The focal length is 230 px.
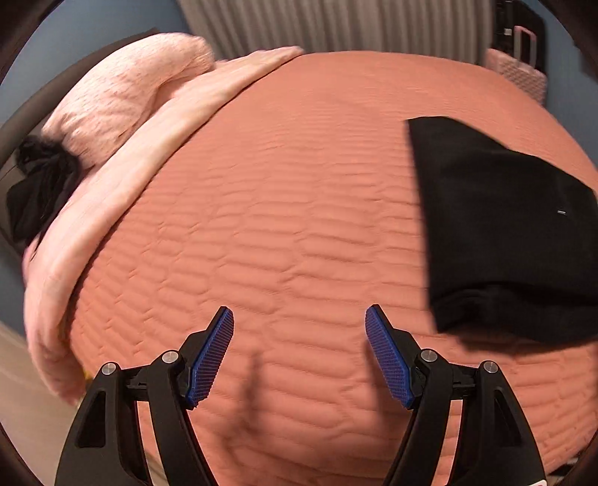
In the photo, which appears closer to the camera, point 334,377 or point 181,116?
point 334,377

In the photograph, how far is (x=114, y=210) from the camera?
25.5cm

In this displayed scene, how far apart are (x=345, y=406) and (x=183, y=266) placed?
188 millimetres

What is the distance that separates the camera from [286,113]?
0.35m

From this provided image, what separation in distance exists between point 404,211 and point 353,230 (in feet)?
0.18

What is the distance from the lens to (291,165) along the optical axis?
10.49 inches

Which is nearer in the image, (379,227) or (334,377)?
(334,377)

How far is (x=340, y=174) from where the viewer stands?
244 mm

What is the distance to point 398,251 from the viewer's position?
0.18m

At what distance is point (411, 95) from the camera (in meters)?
0.35

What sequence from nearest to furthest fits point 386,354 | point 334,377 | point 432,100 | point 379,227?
point 386,354 < point 334,377 < point 379,227 < point 432,100

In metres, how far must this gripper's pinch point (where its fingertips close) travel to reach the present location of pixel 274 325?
0.04

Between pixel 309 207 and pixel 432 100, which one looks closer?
pixel 309 207

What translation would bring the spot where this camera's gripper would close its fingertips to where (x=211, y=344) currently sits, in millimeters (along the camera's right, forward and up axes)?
(-36, -46, -1)

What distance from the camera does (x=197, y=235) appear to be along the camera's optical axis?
229mm

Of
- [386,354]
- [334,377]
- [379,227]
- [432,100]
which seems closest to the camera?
[386,354]

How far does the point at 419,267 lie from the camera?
17.2 centimetres

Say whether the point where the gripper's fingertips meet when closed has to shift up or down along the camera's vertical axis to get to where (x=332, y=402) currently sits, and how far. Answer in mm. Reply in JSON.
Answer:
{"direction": "down", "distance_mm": 62}

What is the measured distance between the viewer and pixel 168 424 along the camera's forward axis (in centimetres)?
4.2

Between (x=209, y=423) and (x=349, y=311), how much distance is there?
0.13 metres

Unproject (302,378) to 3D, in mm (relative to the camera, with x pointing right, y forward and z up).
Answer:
(1, 142, -83)

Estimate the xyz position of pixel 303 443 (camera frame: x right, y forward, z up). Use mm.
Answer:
(2, 114, -120)

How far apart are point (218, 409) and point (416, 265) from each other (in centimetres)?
18.8

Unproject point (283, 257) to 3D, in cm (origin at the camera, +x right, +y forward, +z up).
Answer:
(-1.4, 19.8, -0.1)

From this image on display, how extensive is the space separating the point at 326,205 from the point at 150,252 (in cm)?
20.4

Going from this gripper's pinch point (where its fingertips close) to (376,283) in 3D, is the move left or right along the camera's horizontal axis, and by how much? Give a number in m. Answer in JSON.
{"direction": "right", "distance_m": 0.058}

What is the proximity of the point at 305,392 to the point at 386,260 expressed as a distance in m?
0.12
